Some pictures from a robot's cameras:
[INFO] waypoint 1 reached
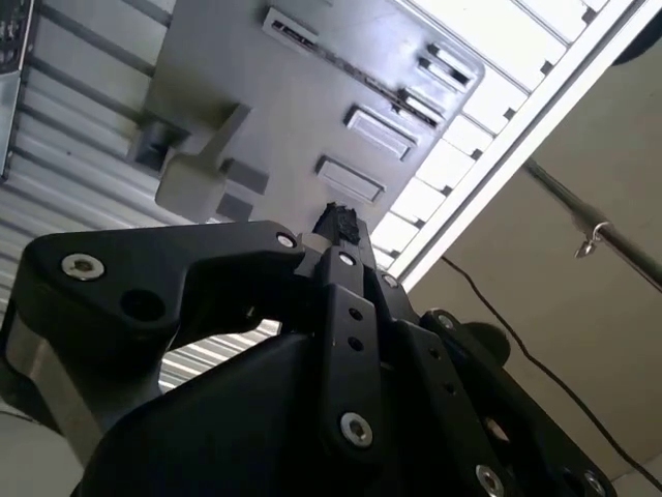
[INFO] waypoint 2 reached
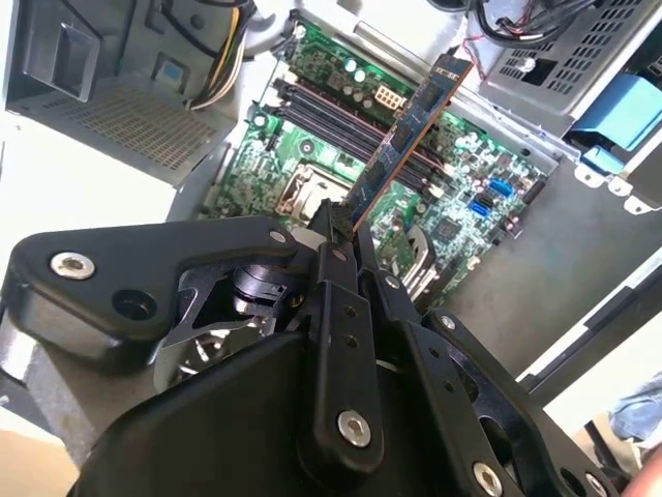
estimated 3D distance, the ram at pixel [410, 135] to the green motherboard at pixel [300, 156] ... 212mm
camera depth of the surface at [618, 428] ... 789mm
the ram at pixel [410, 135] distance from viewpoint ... 144mm
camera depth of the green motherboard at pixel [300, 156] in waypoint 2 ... 346mm
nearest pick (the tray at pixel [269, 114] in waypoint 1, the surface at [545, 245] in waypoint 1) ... the tray at pixel [269, 114] in waypoint 1
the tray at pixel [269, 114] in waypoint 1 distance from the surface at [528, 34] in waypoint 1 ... 200mm
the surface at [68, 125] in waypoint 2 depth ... 204mm
